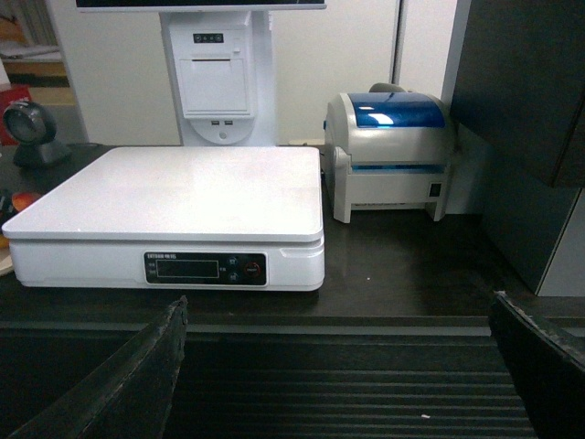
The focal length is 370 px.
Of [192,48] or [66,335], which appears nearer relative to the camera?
[66,335]

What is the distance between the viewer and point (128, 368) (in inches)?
2.96

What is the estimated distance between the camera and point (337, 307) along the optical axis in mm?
416

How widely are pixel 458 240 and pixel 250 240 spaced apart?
316mm

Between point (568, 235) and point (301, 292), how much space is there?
28.9 centimetres

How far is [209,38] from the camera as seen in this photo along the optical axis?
578mm

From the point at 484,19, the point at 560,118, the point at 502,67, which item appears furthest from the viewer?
the point at 484,19

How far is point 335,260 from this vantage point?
498mm

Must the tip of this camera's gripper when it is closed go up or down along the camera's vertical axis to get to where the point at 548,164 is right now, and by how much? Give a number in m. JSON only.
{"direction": "up", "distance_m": 0.076}

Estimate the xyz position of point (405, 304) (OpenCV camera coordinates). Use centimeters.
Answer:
(12.1, 8.7, 42.2)

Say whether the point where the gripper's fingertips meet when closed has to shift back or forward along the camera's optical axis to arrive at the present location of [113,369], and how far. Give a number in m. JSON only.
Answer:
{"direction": "back", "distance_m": 0.026}

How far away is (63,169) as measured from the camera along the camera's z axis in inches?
31.03

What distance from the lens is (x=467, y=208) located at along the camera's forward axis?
0.58 meters

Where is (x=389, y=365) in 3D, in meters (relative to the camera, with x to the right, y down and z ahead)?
(0.107, 0.162, 0.434)

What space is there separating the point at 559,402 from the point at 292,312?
344 millimetres

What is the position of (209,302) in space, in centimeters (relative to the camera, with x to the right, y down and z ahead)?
(-10.0, 8.4, 41.7)

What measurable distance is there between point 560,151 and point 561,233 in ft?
0.42

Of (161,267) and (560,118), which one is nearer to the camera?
(560,118)

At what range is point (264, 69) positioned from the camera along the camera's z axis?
2.084ft

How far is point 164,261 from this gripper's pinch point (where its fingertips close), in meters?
0.33

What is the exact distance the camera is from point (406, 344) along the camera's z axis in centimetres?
42.0

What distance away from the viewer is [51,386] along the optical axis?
0.45m

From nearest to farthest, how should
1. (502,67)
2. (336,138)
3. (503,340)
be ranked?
(503,340), (502,67), (336,138)

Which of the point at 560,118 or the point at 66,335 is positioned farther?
the point at 66,335

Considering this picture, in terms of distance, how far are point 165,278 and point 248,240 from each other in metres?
0.10

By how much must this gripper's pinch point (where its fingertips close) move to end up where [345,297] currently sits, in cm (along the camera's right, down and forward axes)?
(4.5, 5.8, 32.9)
